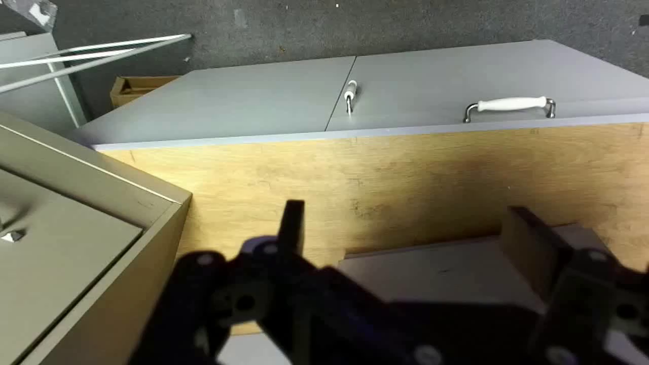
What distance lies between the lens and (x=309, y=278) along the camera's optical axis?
9.5cm

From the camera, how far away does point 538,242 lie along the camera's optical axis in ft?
0.433

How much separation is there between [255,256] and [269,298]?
0.047ft

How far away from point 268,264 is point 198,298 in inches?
0.90

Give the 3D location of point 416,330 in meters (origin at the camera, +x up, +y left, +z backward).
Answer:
(-0.029, -0.018, -0.075)

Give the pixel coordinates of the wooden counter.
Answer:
[380, 178]

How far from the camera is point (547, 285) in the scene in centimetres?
12.8

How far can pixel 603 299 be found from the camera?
8.8cm

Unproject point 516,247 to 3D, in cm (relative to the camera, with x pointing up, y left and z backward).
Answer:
(-2.5, -7.6, -14.8)

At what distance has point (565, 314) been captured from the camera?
0.082m

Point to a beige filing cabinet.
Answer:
[60,254]

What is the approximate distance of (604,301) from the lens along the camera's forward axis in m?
0.088

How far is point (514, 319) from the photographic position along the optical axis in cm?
9.1

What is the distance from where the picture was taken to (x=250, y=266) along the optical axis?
112 mm

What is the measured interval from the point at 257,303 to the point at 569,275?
88mm

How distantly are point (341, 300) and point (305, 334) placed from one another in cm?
2.0
